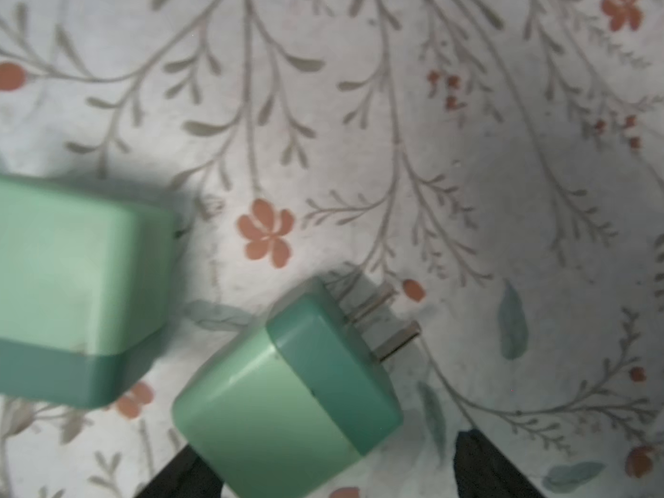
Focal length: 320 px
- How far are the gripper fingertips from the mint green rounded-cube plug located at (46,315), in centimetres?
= 8.1
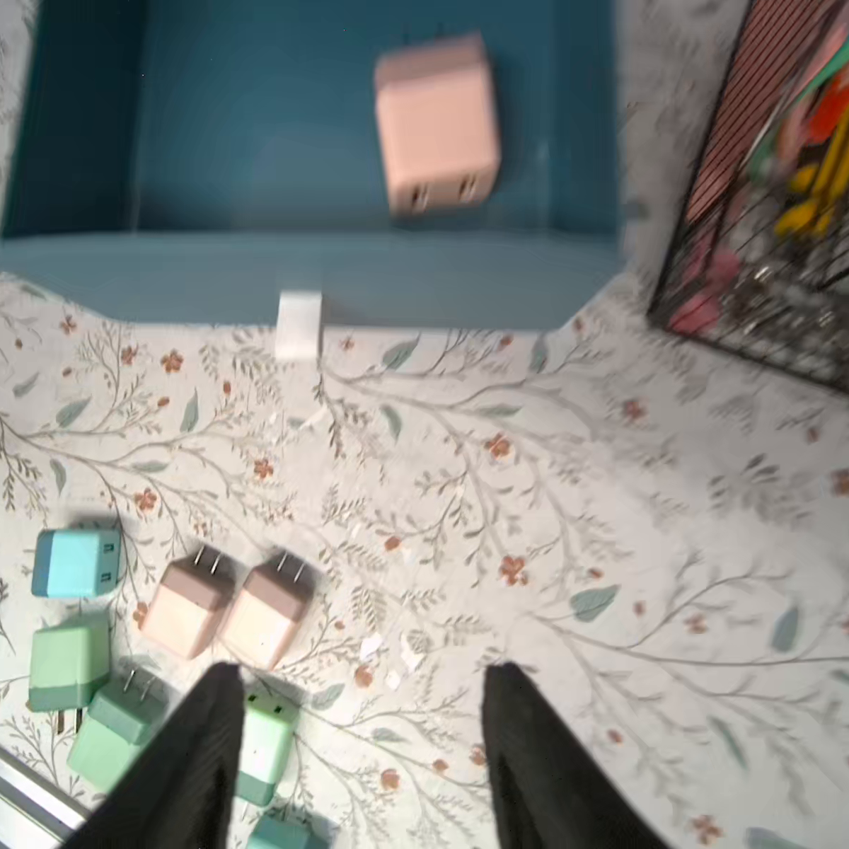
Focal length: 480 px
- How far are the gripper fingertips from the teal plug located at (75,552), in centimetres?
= 29.9
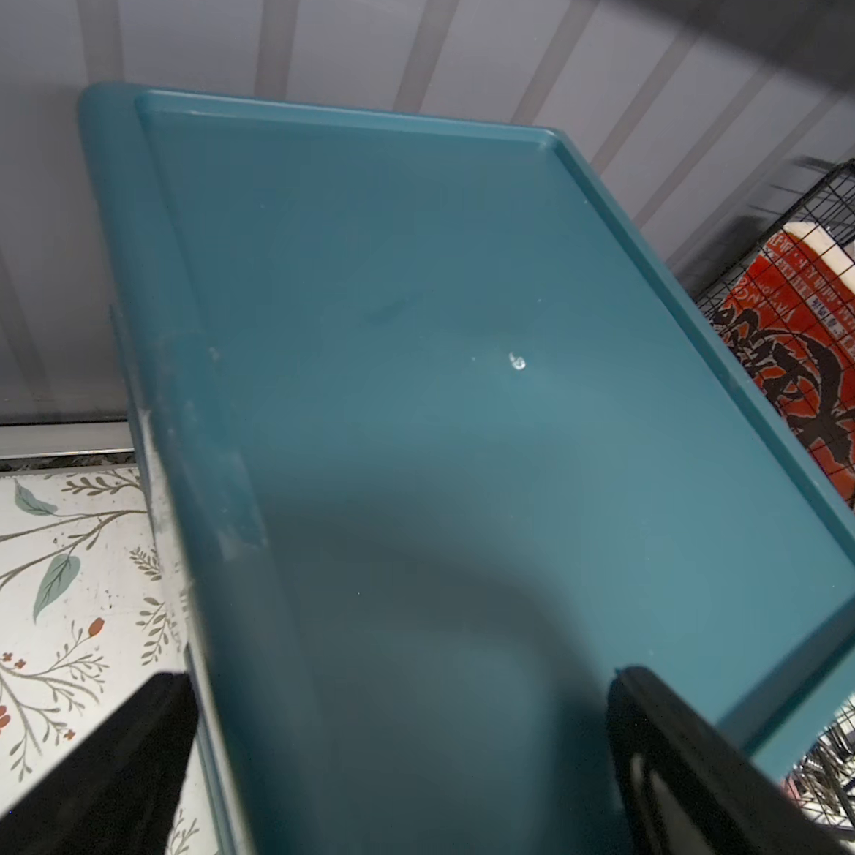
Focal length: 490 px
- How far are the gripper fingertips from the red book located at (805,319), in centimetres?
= 33.2
